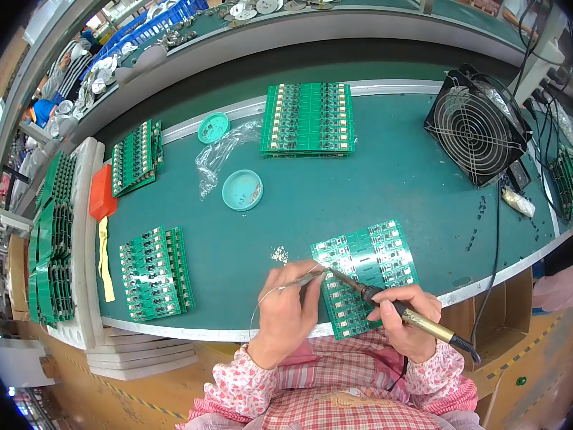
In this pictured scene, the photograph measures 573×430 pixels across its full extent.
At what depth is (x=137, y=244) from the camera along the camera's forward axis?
0.327 m

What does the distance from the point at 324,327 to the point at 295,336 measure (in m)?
0.063

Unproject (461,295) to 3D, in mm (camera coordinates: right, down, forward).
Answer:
(263, 122, 239)

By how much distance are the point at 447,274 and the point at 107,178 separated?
0.716m

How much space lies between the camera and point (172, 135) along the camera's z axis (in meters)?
0.408

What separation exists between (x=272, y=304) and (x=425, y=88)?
482 mm

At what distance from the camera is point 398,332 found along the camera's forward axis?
0.606ft

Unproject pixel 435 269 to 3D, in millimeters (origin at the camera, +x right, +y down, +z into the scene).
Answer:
(217, 79, 262)

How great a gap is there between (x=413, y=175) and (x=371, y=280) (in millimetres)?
175

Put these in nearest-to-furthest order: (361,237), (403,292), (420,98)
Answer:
(403,292) → (361,237) → (420,98)

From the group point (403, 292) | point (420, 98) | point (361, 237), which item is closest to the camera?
point (403, 292)

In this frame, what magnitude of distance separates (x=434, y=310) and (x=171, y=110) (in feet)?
2.016

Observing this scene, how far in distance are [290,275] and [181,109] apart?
0.439 meters

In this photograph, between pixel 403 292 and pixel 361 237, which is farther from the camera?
pixel 361 237

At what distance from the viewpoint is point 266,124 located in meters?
0.335

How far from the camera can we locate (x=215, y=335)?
29.4 cm

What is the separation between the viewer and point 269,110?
0.339m

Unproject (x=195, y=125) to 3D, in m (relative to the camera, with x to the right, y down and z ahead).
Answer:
(-0.189, -0.184, 0.401)

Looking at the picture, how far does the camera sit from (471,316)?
448mm

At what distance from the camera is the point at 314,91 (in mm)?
335

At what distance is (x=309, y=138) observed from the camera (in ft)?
1.038

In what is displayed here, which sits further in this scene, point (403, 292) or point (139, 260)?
point (139, 260)

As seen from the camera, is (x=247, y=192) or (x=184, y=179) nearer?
(x=247, y=192)
